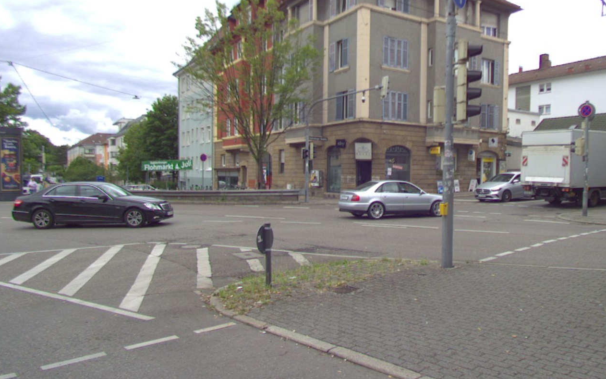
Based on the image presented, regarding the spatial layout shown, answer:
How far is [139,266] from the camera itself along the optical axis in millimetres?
9471

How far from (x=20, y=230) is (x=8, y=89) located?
2589 centimetres

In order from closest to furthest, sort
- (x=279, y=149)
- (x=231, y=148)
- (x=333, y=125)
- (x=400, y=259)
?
(x=400, y=259) → (x=333, y=125) → (x=279, y=149) → (x=231, y=148)

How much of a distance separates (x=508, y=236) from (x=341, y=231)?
184 inches

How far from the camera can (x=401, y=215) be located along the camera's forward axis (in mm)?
17060

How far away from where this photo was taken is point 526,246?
9.92 metres

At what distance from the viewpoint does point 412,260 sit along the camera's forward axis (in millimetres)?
9261

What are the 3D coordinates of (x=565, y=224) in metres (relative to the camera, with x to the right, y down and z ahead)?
(8.54, 1.10, 14.85)

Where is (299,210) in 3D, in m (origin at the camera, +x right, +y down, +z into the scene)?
(-0.12, 0.99, 23.56)

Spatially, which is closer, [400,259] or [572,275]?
[572,275]

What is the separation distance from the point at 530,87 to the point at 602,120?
640 inches

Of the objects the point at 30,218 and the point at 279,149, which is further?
the point at 279,149

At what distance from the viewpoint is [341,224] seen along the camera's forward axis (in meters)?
16.1

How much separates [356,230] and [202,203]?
14524 millimetres

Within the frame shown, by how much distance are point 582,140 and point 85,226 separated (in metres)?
20.0

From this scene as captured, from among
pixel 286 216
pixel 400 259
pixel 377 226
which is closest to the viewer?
pixel 400 259

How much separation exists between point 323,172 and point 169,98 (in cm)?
4384

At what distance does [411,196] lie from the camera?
17346 millimetres

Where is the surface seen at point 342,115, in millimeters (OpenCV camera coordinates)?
(2621, -4660, 30874)

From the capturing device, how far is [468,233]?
1280 cm

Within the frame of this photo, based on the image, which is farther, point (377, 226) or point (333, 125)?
point (333, 125)

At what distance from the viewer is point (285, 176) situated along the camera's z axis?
122ft

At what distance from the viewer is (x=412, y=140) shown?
30380 millimetres
